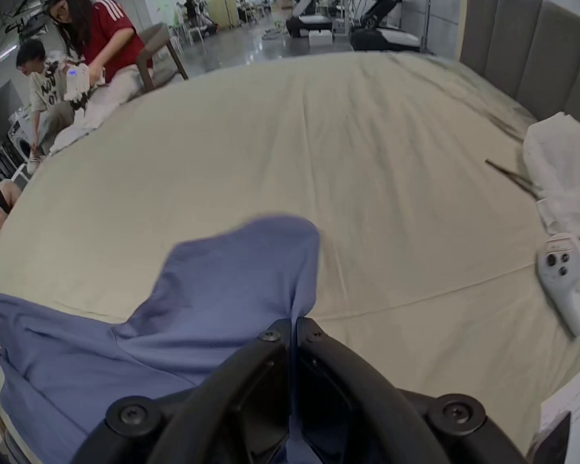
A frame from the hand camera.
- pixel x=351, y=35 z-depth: 160 cm
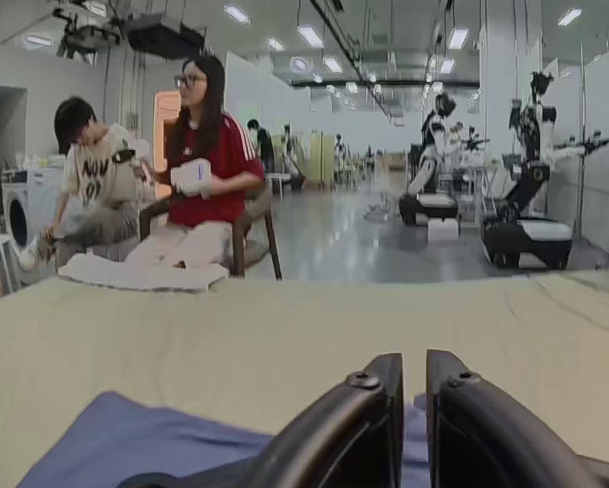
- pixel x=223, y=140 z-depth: 140 cm
